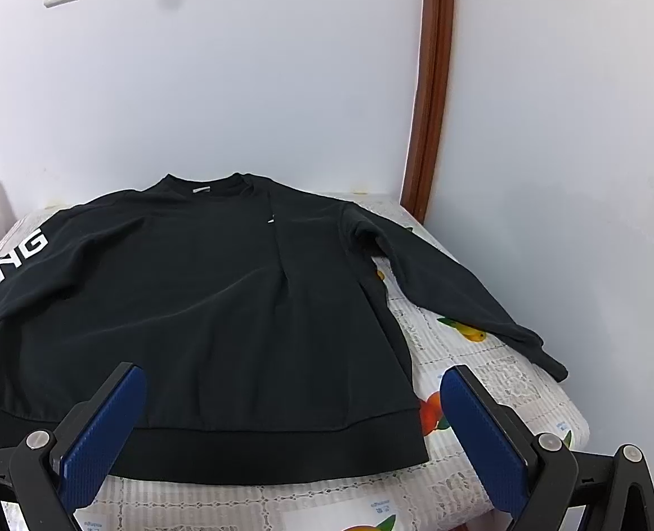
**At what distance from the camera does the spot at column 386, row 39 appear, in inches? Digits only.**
27.4

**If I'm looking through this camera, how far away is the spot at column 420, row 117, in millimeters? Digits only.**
770

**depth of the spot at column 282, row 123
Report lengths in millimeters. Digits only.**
764

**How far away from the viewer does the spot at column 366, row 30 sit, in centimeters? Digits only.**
67.4

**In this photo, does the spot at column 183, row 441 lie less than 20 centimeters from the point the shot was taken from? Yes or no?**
no

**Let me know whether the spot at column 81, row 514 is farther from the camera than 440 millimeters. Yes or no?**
no

